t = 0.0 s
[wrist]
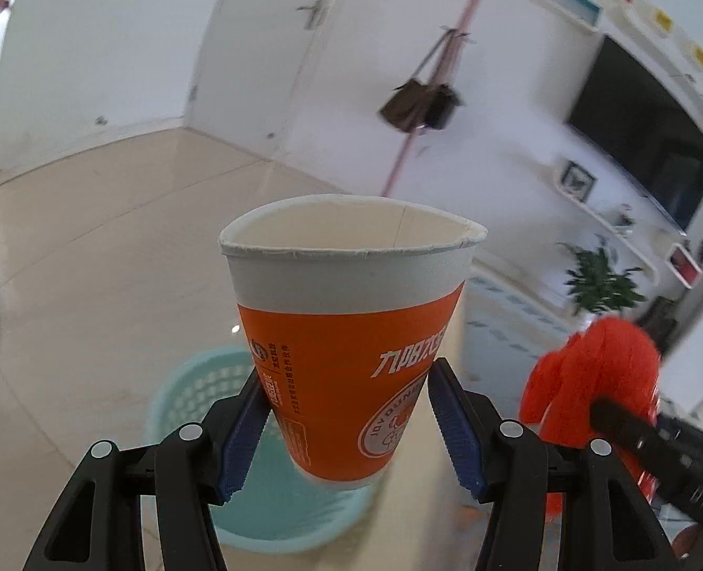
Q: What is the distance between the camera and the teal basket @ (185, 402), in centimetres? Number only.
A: 37.5
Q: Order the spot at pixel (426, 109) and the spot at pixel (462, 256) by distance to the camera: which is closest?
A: spot at pixel (462, 256)
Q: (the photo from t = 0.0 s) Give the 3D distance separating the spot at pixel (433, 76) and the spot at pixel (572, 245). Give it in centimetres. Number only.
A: 114.7
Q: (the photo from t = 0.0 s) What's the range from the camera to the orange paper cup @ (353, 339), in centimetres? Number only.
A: 7.6
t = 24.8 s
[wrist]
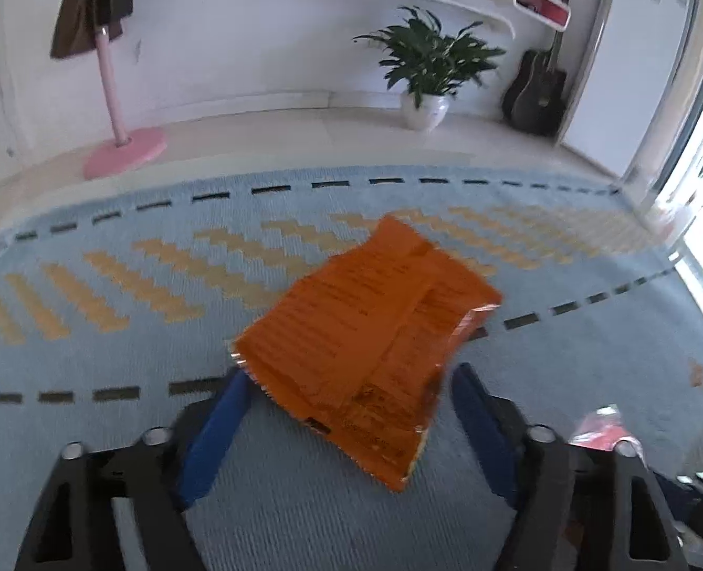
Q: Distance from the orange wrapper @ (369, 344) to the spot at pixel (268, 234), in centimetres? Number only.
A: 7.7
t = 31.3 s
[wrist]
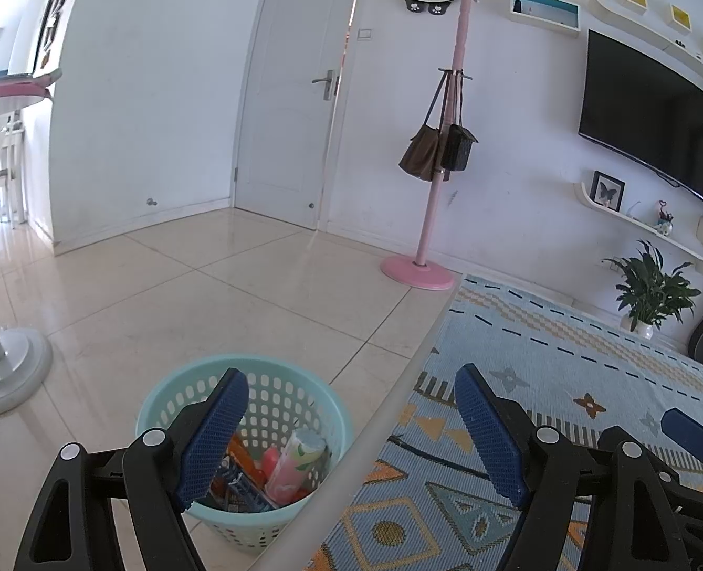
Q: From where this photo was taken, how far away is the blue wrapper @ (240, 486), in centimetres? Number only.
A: 37.4
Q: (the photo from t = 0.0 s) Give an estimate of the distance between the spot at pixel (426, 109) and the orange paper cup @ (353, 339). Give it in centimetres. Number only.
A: 135.7
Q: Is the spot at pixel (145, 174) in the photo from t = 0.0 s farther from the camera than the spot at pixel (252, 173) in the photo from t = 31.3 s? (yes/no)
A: No.
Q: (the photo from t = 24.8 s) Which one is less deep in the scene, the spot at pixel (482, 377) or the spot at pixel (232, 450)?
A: spot at pixel (232, 450)
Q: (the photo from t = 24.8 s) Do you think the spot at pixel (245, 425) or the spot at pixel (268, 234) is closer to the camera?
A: spot at pixel (245, 425)
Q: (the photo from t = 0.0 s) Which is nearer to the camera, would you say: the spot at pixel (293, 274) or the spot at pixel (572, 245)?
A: spot at pixel (293, 274)
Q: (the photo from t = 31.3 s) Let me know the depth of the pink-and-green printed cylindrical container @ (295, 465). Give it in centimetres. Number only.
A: 39.4
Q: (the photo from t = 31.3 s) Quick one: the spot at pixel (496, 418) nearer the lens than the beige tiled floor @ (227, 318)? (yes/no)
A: Yes.
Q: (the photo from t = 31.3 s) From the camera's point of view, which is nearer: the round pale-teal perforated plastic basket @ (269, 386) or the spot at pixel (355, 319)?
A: round pale-teal perforated plastic basket @ (269, 386)
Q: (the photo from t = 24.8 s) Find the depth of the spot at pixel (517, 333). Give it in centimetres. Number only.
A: 12.8
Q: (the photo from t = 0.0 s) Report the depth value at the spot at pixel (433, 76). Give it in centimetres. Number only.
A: 111.2
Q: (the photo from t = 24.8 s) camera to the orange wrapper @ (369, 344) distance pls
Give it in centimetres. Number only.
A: 10.2
